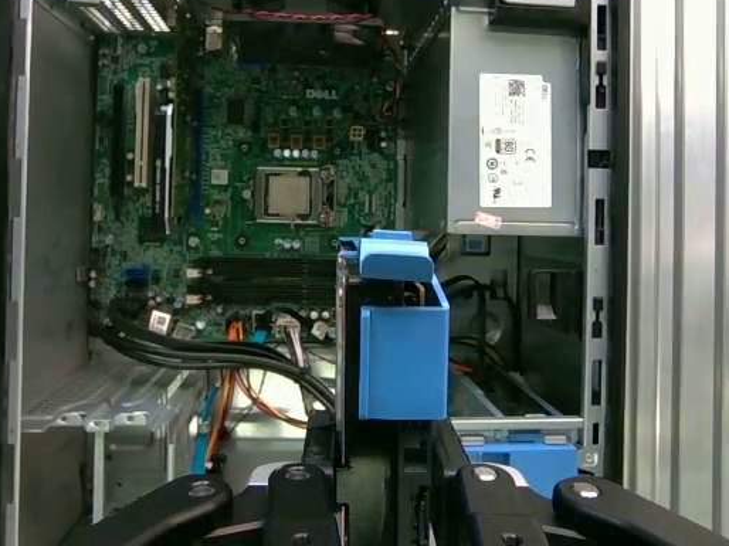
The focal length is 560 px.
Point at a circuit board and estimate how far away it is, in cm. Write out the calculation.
Position in the image: (236, 169)
Opposite edges: (94, 183), (396, 193)
Size in pixels = √((396 - 94)² + (193 - 183)²) = 302 px
Actual size ≈ 24.3 cm
Depth = focal length · actual size / size in pixels = 560 · 24.3 / 302 = 45.1 cm
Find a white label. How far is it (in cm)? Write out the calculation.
Position in the image: (515, 102)
Opposite edges: (515, 75), (515, 206)
Size in pixels = 206 - 75 = 131 px
Actual size ≈ 7.6 cm
Depth = focal length · actual size / size in pixels = 560 · 7.6 / 131 = 32.5 cm
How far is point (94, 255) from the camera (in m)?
0.440
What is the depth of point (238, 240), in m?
0.452
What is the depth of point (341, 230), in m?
0.458
